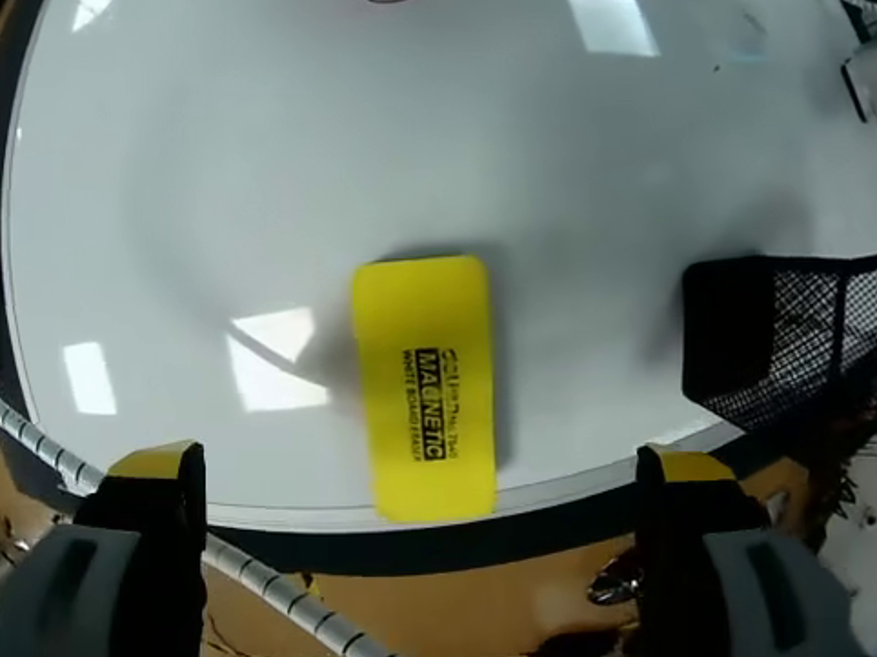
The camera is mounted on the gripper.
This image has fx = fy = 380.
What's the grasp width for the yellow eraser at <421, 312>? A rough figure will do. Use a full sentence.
A gripper closing on the yellow eraser at <421, 312> needs an opening of about 5 centimeters.
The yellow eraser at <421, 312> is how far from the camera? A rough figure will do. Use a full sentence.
From the lens, the yellow eraser at <421, 312> is about 14 centimeters away.
